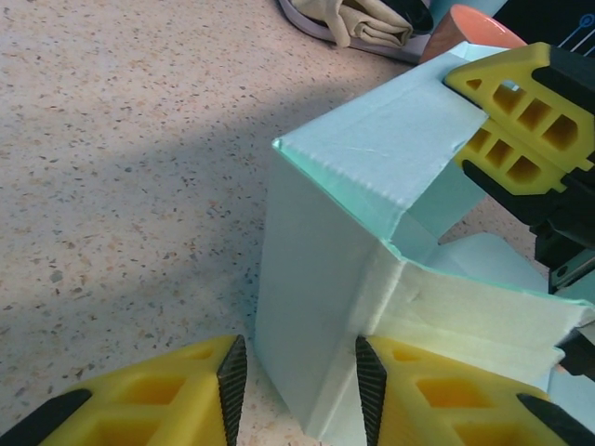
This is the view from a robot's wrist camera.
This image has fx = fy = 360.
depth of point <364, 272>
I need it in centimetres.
Around 8.3 centimetres
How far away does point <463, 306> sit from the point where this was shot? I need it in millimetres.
Around 79 millimetres
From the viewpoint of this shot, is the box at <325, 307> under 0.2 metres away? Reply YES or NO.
YES
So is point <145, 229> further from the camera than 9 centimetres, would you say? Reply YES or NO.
YES
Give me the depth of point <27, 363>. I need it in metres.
Around 0.123 metres
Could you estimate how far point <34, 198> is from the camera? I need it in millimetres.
Around 154 millimetres
